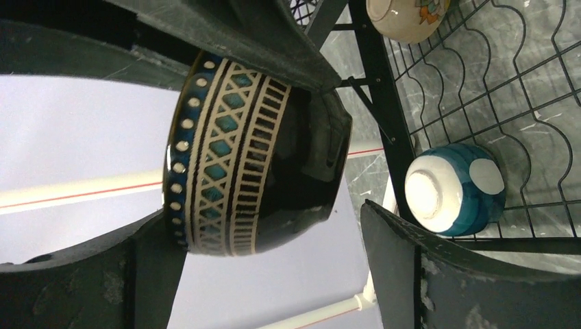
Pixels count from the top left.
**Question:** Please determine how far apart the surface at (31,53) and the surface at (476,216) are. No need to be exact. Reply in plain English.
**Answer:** The distance of the surface at (31,53) from the surface at (476,216) is about 37 centimeters.

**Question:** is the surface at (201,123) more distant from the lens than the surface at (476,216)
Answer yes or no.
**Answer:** No.

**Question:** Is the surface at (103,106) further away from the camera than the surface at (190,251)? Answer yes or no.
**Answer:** Yes.

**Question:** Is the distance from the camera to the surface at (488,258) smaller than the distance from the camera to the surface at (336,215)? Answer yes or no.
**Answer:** Yes.

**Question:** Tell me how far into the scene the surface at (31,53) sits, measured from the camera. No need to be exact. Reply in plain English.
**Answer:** From the viewpoint of this photo, the surface at (31,53) is 9 centimeters away.

